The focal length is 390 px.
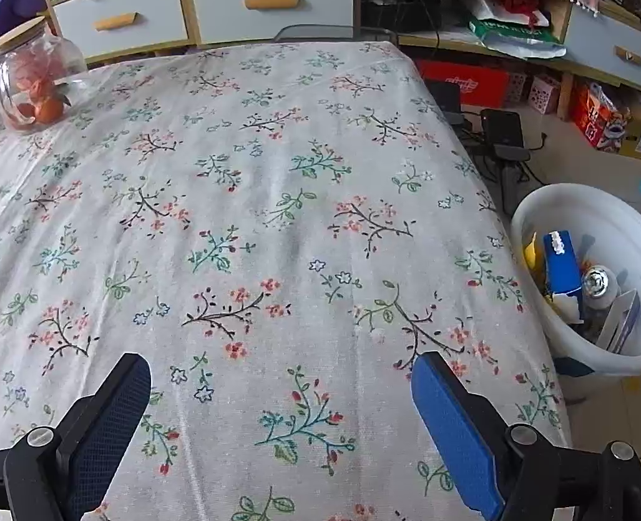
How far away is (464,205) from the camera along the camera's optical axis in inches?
10.64

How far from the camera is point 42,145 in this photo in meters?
0.333

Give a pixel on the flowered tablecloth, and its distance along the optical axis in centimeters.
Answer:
[216,204], 27.3 centimeters

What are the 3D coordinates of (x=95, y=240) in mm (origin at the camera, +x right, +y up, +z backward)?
(-167, 15, -253)

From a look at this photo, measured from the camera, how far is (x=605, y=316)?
0.281 m

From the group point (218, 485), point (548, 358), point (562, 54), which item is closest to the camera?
point (218, 485)

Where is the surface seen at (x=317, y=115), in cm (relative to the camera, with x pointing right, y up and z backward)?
(-0.1, 13.6, -34.4)

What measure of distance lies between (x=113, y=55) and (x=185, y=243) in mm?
886

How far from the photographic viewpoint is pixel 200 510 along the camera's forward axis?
14.6cm

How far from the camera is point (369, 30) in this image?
776mm

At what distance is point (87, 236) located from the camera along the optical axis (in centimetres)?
25.4

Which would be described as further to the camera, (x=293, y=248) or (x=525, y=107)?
(x=525, y=107)

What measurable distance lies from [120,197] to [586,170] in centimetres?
104.5

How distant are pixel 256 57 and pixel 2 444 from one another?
48.0cm

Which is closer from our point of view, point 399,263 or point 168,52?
point 399,263

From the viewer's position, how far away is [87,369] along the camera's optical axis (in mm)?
189

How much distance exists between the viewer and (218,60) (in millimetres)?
434

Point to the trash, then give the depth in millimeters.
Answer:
(572,284), 232 millimeters
